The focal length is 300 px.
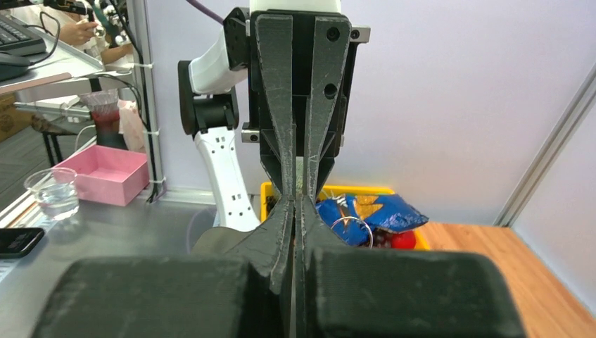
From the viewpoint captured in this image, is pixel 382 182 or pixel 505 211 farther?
pixel 505 211

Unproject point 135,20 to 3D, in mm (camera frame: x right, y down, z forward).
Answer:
(-319, -292, 582)

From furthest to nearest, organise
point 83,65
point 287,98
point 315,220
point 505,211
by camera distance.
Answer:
point 505,211
point 83,65
point 287,98
point 315,220

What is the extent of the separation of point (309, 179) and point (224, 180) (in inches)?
14.22

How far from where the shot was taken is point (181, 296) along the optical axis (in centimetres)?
3.2

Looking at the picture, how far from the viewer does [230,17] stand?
0.328 m

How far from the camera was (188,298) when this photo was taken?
31 millimetres

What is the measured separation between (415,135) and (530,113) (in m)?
0.288

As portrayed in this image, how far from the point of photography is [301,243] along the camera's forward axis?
8.8 centimetres

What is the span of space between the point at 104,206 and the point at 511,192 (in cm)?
110.5

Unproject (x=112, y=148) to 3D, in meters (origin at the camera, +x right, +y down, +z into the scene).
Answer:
(-0.505, -0.056, 0.809)

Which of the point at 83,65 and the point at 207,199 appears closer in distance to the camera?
the point at 83,65

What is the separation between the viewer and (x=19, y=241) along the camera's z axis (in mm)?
583

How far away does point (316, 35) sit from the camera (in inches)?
6.76

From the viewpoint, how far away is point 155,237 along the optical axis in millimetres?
662

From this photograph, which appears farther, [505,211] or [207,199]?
[505,211]

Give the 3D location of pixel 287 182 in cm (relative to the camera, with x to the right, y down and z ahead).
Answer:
(-0.6, 0.7, 16.7)

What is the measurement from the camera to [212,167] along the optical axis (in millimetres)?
504

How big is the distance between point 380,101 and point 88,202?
748 mm

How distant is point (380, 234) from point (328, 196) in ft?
0.590

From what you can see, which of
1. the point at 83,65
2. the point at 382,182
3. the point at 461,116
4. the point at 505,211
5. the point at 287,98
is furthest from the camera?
the point at 505,211

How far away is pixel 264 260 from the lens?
0.244ft

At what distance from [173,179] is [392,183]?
598 mm
